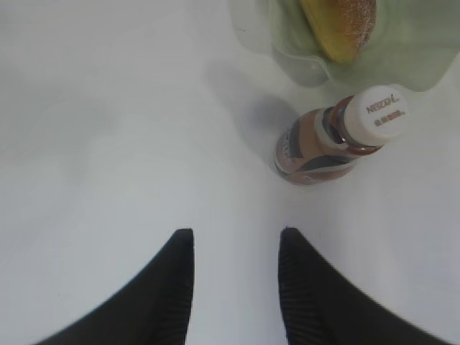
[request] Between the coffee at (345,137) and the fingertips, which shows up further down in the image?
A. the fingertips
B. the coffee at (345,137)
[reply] A
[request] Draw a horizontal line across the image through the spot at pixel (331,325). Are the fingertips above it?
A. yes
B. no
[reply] A
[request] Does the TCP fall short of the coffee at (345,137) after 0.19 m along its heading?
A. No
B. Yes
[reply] A
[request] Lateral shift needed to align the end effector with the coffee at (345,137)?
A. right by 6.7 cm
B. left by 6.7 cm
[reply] A
